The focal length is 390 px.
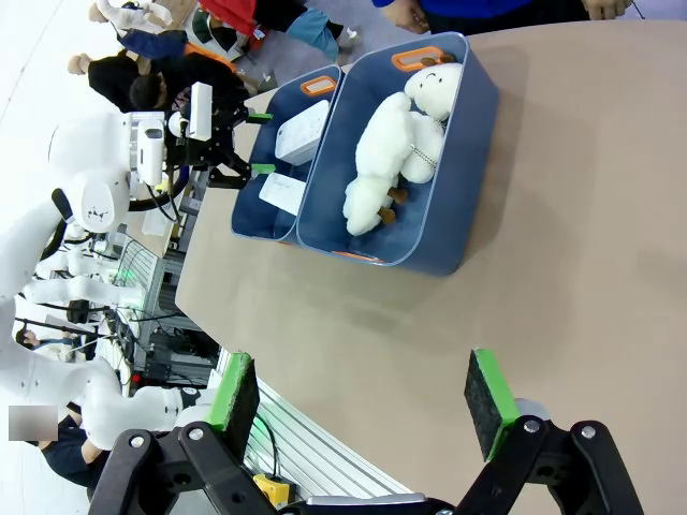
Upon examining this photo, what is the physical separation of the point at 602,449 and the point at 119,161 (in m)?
0.59

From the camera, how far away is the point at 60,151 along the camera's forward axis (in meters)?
0.43

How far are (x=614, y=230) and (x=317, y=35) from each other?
241.1 cm

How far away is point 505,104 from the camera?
41.5 cm

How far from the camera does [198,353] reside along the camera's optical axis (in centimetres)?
226.6

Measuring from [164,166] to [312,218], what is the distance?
231 millimetres

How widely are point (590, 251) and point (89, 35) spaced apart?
4683 mm

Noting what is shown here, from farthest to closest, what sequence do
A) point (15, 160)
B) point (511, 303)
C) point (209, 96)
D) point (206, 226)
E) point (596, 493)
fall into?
1. point (15, 160)
2. point (206, 226)
3. point (209, 96)
4. point (511, 303)
5. point (596, 493)

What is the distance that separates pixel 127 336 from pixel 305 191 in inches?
66.52

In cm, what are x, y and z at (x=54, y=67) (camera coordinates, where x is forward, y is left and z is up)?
(284.3, 301.4, 205.9)

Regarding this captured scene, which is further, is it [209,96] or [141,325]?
[141,325]

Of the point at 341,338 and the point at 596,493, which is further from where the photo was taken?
the point at 341,338

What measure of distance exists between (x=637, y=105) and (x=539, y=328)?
25.6cm

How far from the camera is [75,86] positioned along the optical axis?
306.4 cm

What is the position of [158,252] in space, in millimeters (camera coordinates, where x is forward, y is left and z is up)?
(1662, 859, 58)

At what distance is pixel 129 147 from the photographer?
0.47m

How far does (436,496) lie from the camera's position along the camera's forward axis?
364mm

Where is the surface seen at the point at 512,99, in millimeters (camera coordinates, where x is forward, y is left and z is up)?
(408, -202, 199)

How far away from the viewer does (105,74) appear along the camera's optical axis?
249.5 cm

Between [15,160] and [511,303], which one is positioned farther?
[15,160]

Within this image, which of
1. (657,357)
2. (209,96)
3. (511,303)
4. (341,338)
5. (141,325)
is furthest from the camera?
(141,325)

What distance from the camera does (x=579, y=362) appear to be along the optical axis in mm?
302

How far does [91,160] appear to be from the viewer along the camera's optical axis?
17.96 inches
